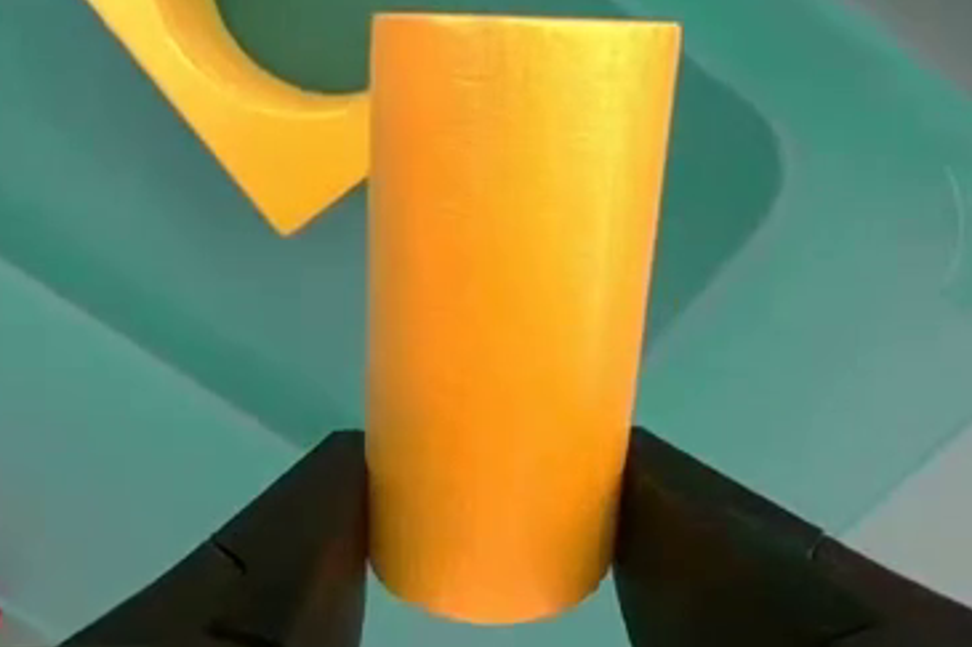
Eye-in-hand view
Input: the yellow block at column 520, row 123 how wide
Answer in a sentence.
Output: I'd say 2.8 cm.
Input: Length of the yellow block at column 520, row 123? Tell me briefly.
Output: Around 6.1 cm, longest side.
